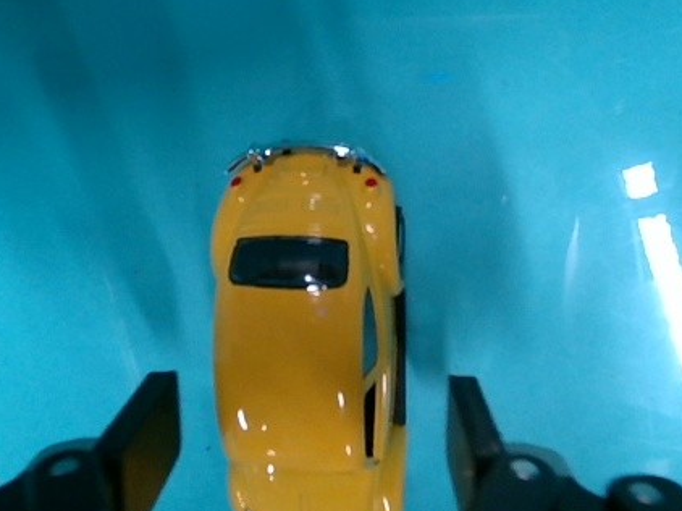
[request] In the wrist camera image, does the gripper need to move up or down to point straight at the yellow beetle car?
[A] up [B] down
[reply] [A] up
